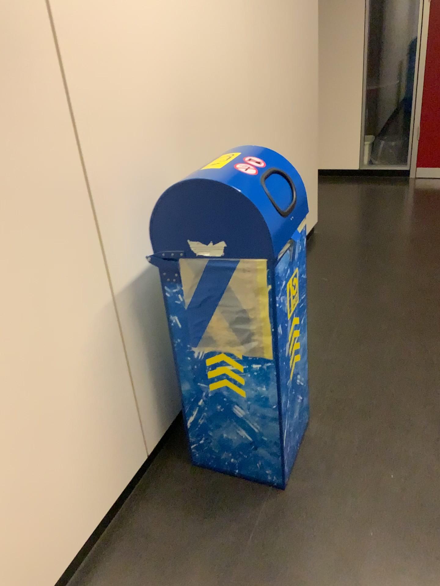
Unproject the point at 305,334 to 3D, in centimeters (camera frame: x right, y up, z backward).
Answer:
(33, -19, -191)

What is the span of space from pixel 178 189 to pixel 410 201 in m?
3.42

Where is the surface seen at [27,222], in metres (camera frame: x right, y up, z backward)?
(-0.45, 0.15, -1.16)

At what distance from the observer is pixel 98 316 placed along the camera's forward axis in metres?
1.45

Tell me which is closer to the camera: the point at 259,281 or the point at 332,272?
the point at 259,281

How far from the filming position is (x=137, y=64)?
147 centimetres

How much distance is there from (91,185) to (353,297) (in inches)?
73.8

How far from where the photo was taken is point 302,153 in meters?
3.22

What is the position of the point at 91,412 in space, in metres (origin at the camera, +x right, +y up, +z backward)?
(-0.38, -0.38, -1.47)

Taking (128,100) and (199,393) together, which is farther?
(199,393)

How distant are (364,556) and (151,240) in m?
1.13

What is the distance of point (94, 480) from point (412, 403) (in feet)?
4.20

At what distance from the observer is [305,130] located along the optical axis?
10.7 ft

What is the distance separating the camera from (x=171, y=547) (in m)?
1.54

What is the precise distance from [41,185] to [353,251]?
257 centimetres

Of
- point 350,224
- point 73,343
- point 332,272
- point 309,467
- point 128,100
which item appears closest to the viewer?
point 73,343

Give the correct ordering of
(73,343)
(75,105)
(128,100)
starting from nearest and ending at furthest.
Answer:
1. (75,105)
2. (73,343)
3. (128,100)

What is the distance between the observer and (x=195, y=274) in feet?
4.68

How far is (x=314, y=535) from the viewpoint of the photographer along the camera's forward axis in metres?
1.53

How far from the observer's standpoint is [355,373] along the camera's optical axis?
2.22 meters

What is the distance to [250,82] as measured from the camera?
2287 millimetres

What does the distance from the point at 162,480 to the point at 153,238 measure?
0.92m

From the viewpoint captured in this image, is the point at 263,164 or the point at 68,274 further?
the point at 263,164
